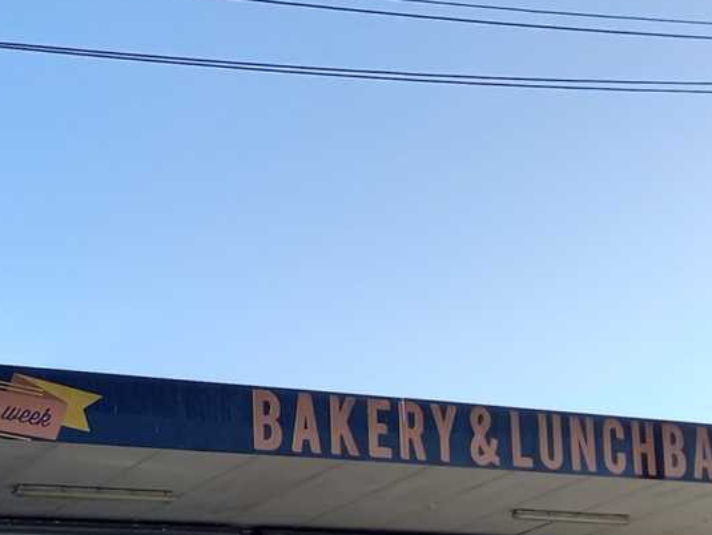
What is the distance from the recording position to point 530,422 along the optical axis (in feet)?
45.0

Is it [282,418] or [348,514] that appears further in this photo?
[348,514]

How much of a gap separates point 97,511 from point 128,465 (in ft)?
6.33

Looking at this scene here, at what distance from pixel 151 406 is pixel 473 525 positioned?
5.36 metres

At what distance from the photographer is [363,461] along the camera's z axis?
12915 mm

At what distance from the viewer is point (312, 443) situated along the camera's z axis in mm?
12691

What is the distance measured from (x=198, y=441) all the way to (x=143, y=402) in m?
0.58

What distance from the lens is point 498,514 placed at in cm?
1571

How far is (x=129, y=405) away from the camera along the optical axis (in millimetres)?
11872

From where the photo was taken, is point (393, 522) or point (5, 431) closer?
point (5, 431)

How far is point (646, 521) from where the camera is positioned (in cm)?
1654

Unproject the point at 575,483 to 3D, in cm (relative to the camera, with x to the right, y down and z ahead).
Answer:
(204, 201, 1444)

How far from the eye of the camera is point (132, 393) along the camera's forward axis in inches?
469

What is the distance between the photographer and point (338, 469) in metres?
13.2

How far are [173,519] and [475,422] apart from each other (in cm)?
338

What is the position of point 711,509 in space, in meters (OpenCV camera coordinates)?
(3.67, 2.49, 16.03)

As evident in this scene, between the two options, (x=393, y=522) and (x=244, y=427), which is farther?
(x=393, y=522)

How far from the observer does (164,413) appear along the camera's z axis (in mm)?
12017

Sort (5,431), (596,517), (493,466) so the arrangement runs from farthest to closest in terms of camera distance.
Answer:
1. (596,517)
2. (493,466)
3. (5,431)

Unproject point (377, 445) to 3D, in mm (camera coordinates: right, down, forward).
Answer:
(178, 1485, 12928)

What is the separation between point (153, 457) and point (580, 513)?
213 inches

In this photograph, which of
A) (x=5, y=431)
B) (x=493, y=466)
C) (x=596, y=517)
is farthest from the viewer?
(x=596, y=517)

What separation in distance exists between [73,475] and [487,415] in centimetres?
359
